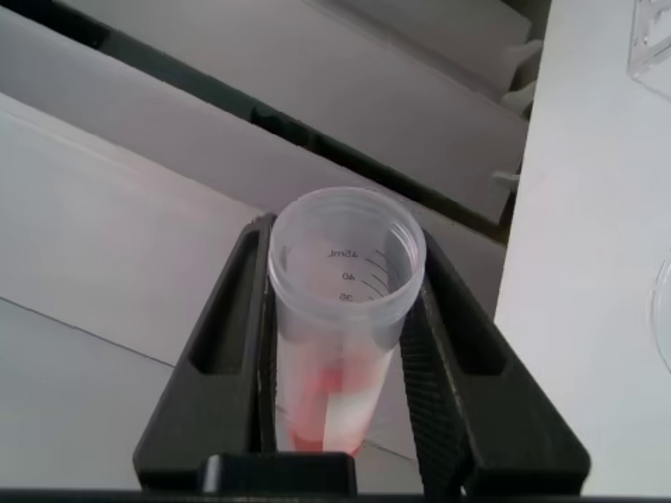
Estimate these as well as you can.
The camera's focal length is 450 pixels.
[request] Is the spot at pixel 607,250 nearer the camera than the spot at pixel 394,396, or is it the reverse?
[reply] The spot at pixel 607,250
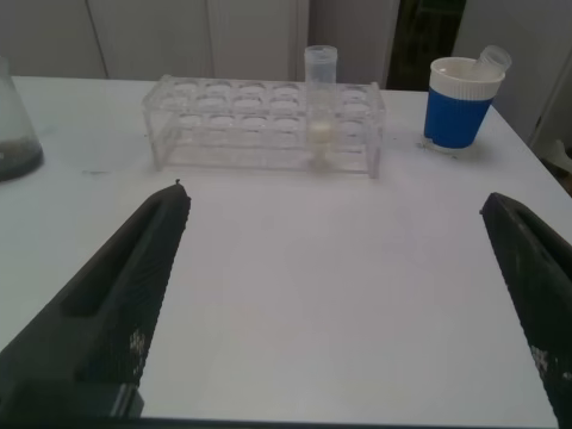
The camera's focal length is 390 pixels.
[request] Is the spot at pixel 49,120 nearer the camera than the spot at pixel 171,180, or is it the reverse?
[reply] The spot at pixel 171,180
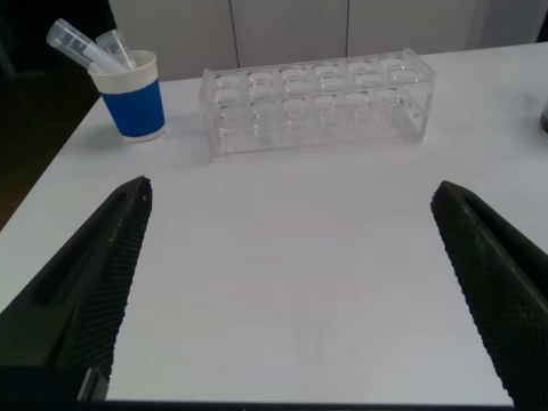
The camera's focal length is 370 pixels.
[request] Is the spot at pixel 540,238 nearer the camera than the spot at pixel 468,91, or is it the reverse?
[reply] The spot at pixel 540,238
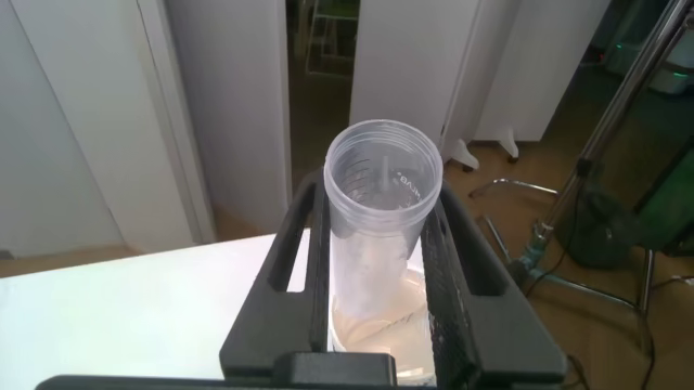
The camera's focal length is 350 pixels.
[request] Is the spot at pixel 107,20 nearer the camera than the spot at pixel 660,291, or is it the reverse?
[reply] The spot at pixel 107,20
